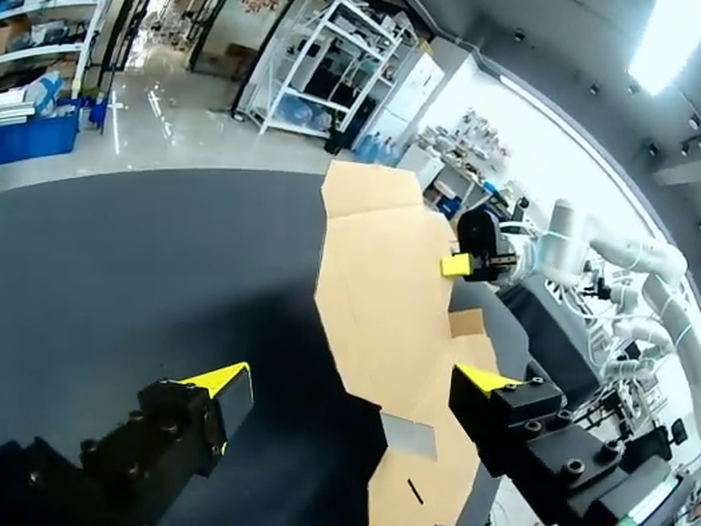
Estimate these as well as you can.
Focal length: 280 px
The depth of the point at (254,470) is 175 mm.
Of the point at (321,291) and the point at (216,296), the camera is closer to the point at (321,291).
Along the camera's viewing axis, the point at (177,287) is 261 mm out.
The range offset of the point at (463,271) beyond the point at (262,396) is 118 mm.
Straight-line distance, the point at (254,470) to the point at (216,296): 184 mm.
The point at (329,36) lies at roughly 2377 mm from the camera.
